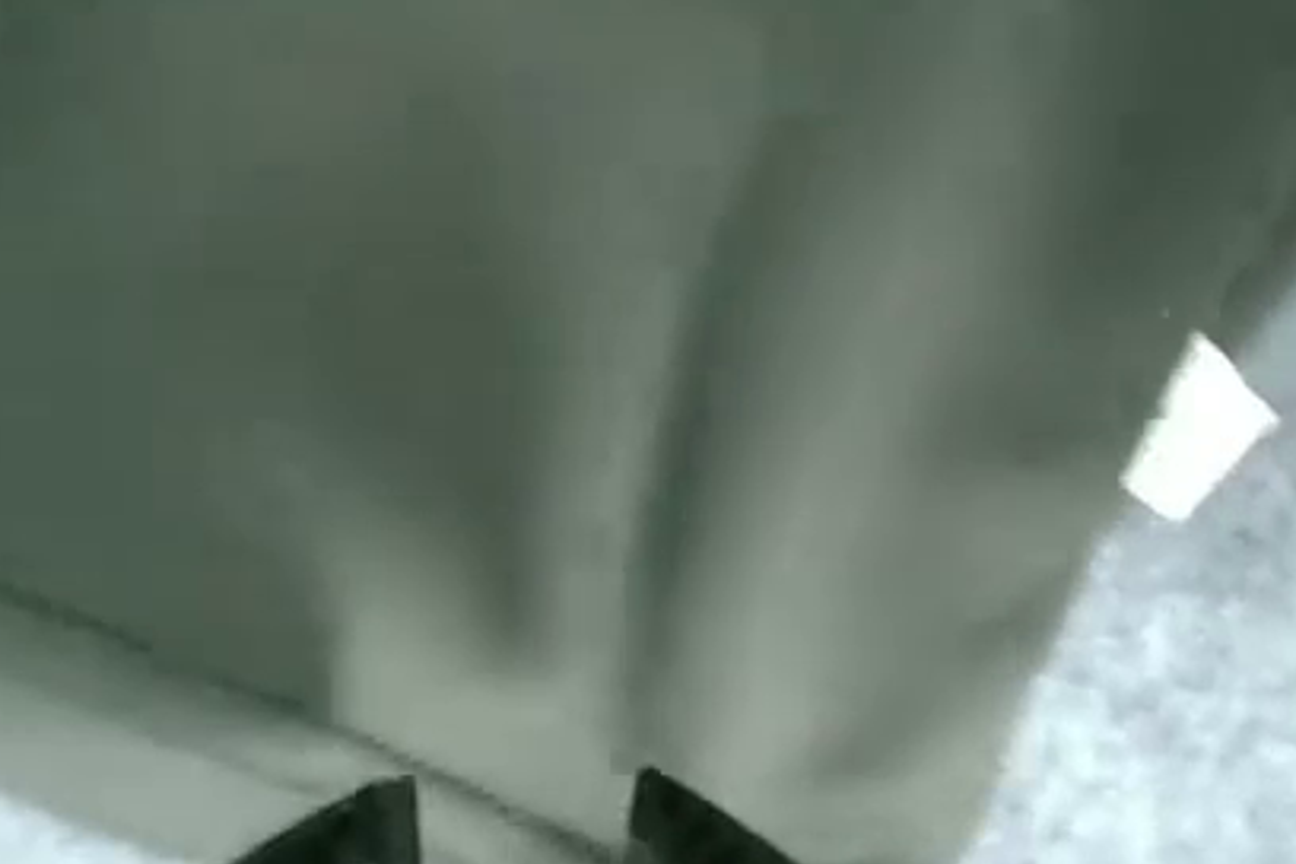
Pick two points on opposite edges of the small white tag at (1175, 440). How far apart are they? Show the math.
Physical size ~ 1.6 cm
Opposite edges: (1126, 490), (1240, 376)
Apparent size = sqrt((1240 - 1126)**2 + (490 - 376)**2) = 161 px
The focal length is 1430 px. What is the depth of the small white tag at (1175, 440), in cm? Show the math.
Distance = focal length * physical size / apparent size = 1430 * 1.6 / 161 = 14.2 cm
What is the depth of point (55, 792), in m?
0.143
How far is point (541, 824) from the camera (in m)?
0.150
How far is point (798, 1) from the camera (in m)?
0.122
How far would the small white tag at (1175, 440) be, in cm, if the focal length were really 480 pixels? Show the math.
Distance = focal length * physical size / apparent size = 480 * 1.6 / 161 = 4.8 cm
